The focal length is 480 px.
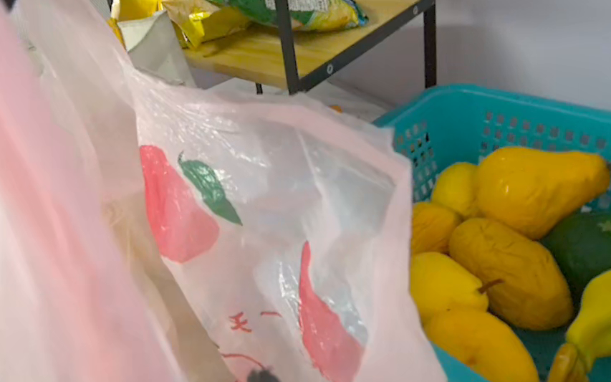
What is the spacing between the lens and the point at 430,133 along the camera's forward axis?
48.7 cm

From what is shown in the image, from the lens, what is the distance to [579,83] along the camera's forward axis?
1.629 ft

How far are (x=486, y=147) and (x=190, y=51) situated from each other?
29.0 cm

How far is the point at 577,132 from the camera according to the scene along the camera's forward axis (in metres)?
0.426

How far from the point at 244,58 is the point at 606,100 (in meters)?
0.320

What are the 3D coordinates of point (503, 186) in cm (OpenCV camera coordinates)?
(14.6, -0.7, 41.3)

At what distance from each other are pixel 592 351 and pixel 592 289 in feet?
0.114

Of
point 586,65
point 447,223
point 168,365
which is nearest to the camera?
point 168,365

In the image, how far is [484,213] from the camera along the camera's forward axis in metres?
0.430

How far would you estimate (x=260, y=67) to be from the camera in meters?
0.408

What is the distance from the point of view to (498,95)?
0.464 metres

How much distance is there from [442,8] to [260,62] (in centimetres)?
26.6

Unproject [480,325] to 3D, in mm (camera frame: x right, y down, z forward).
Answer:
(101, 73, 336)

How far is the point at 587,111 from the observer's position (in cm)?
42.5

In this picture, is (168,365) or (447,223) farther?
(447,223)

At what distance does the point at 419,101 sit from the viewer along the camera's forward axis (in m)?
0.475

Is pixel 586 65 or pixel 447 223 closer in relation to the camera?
pixel 447 223

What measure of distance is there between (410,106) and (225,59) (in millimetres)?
175

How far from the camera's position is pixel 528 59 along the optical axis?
52.6cm

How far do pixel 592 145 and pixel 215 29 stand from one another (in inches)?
12.72

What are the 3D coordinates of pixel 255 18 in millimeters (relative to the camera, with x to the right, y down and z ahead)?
(-43, -137, 396)

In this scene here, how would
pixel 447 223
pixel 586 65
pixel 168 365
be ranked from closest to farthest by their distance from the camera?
pixel 168 365 < pixel 447 223 < pixel 586 65
